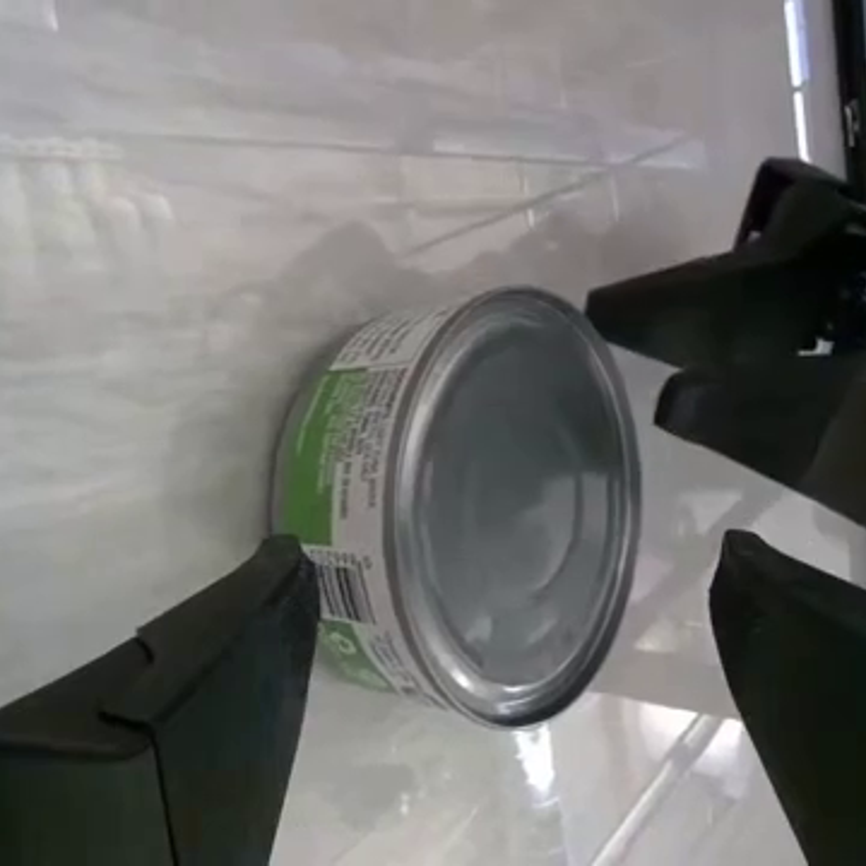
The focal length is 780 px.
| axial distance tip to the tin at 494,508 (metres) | 0.034 |
